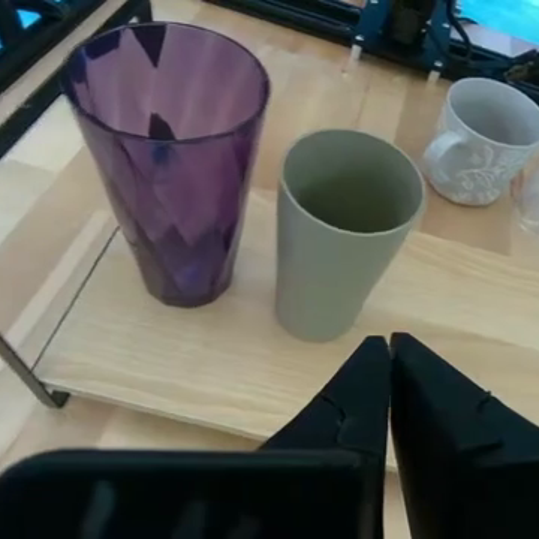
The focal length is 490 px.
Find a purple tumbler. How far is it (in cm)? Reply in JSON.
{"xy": [163, 83], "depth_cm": 25.6}
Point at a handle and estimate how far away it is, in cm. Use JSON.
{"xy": [449, 139], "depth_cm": 43.6}
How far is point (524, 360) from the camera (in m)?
0.362
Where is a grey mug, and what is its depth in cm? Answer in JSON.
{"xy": [354, 186], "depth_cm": 28.2}
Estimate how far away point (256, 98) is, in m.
0.237
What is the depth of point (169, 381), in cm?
29.7
